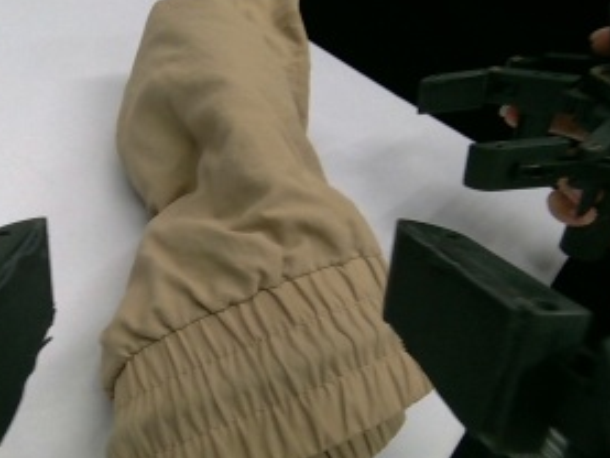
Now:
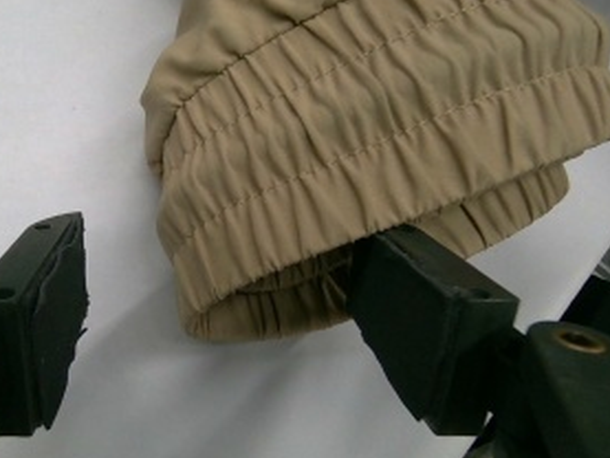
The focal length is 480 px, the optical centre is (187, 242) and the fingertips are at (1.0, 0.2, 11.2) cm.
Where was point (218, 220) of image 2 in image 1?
out of view
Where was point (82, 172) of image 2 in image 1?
[50, 386]
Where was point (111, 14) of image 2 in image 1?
[81, 233]
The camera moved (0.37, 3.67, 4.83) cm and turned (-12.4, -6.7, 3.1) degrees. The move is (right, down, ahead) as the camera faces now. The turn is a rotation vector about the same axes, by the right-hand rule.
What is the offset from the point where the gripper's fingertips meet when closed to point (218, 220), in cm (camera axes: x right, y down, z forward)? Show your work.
Same point in image 1: out of view, so can't triangulate
Depth by eye ≈ 8.8 cm
Right of the camera = (x - centre x) × depth / focal length = (218 - 187) × 8.8 / 480 = 0.6 cm
Down from the camera = (y - centre y) × depth / focal length = (220 - 242) × 8.8 / 480 = -0.4 cm
Offset = (right, down, depth) - fingertips = (0.6, -0.4, 8.8) - (1.0, 0.2, 11.2) = (-0.4, -0.6, -2.4) cm
If I closed now, would that point be between the fingertips? maybe
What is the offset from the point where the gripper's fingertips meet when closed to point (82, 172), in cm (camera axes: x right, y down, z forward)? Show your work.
Same point in image 1: (50, 386)
Lens distortion: small
Without the rotation = (50, 386) rotated by (12.4, 6.7, -3.1) degrees = (118, 281)
Disparity in y = 281 - 172 = 109 px
Pixels from centre = 281 - 242 = 39 px
Depth = (focal length × move down - pixels from centre × move ahead) / disparity = (480 × 3.67 - 39 × 4.83) / 109 = (1761.6 - 188.37) / 109 = 1573.23 / 109 = 14.4 cm
Right of the camera = (x - centre x) × depth / focal length = (82 - 187) × 14.4 / 480 = -3.1 cm
Down from the camera = (y - centre y) × depth / focal length = (172 - 242) × 14.4 / 480 = -2.1 cm
Offset = (right, down, depth) - fingertips = (-3.1, -2.1, 14.4) - (1.0, 0.2, 11.2) = (-4.1, -2.3, 3.2) cm
If I closed now, would that point be between the fingertips? no
